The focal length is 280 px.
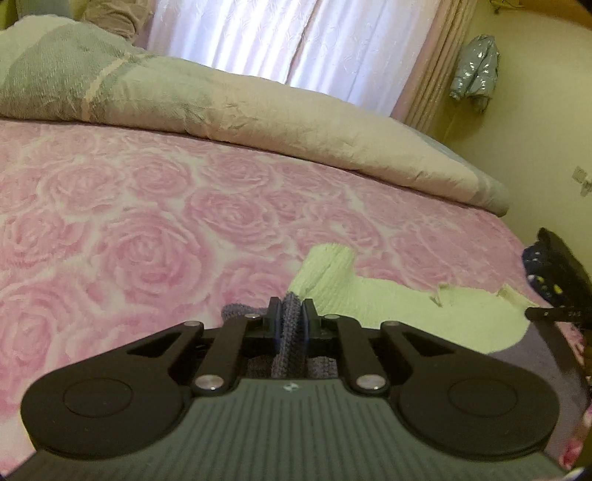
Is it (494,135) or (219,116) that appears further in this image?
(494,135)

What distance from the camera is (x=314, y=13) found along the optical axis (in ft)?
4.20

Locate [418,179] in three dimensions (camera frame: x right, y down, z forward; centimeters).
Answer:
(33.7, -15.3, 66.9)

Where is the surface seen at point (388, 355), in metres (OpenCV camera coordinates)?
(0.031, 0.038, 0.080)

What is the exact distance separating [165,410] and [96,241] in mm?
223

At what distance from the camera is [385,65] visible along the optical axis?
1530 mm

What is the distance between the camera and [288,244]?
309mm

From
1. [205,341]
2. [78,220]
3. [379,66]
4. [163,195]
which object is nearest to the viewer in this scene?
[205,341]

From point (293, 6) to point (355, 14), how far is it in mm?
403

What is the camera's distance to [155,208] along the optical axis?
281 mm

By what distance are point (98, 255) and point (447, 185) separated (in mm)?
828

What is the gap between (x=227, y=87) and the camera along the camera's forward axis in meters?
0.56

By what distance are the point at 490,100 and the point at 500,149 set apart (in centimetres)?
42.3

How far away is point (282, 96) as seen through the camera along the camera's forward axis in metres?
0.63

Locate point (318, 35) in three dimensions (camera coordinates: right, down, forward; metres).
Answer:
(0.170, -1.237, 1.370)

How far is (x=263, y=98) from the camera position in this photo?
556 millimetres

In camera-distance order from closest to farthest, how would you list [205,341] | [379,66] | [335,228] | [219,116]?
1. [205,341]
2. [335,228]
3. [219,116]
4. [379,66]

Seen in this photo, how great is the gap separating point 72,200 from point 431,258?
49.7 centimetres

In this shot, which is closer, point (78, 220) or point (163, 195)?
point (78, 220)

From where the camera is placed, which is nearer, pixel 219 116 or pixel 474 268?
pixel 474 268

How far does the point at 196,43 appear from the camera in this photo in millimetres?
1264

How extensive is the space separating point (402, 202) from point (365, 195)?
111 mm

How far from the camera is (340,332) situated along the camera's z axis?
0.298 ft
